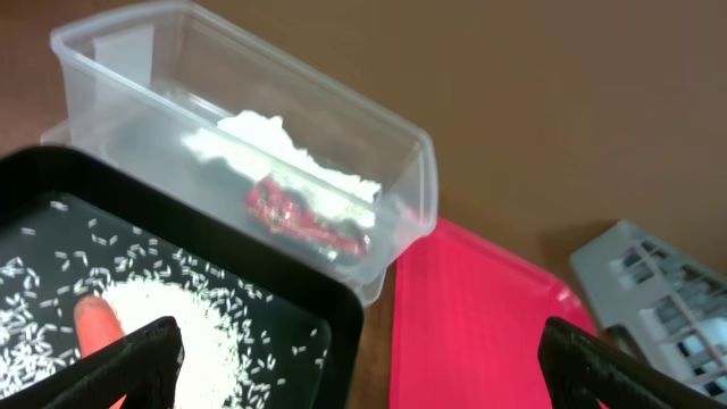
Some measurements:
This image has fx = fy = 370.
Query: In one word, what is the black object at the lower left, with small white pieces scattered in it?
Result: Tray
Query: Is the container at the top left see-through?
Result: Yes, the container at the top left is see-through.
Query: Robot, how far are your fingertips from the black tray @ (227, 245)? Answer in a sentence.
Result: Measured at the fingertips, my distance to the black tray @ (227, 245) is 226 mm.
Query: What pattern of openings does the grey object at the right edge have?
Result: A grid of openings
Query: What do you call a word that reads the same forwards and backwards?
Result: A palindrome
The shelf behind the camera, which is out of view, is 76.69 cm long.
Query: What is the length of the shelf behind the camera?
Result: The shelf behind the camera is 76.69 cm long.
